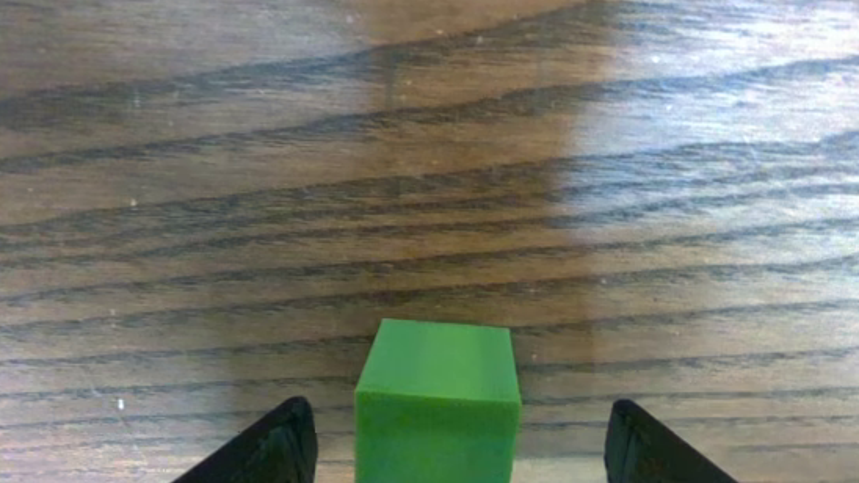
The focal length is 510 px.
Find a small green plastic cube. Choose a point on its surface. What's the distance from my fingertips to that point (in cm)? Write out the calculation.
Where the fingertips would meet: pixel (468, 421), depth ~ 9.8 cm
Small green plastic cube: pixel (436, 395), depth ~ 7.9 cm
Forward = object depth - fingertip depth = 7.9 - 9.8 = -1.9 cm
Right of the fingertips ~ -0.5 cm
Down from the fingertips ~ -0.9 cm
Straight-line distance = sqrt(forward**2 + right**2 + down**2) = sqrt((-1.9)**2 + (-0.5)**2 + (-0.9)**2) = 2.2 cm
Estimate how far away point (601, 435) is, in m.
0.111
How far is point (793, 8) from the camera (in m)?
0.083
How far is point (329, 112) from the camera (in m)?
0.089
